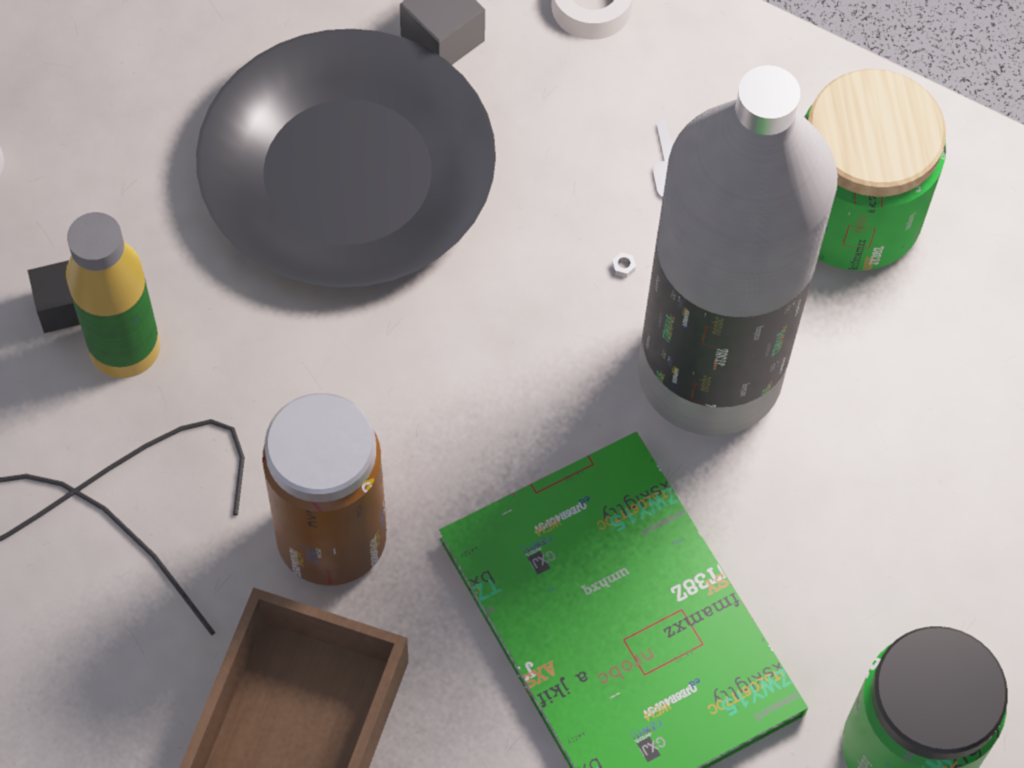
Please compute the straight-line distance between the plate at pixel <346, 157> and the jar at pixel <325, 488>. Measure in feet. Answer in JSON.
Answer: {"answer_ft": 1.0}
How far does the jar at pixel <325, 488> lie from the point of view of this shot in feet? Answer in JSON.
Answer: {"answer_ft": 4.3}
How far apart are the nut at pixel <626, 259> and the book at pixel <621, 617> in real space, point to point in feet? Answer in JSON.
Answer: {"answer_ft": 0.8}
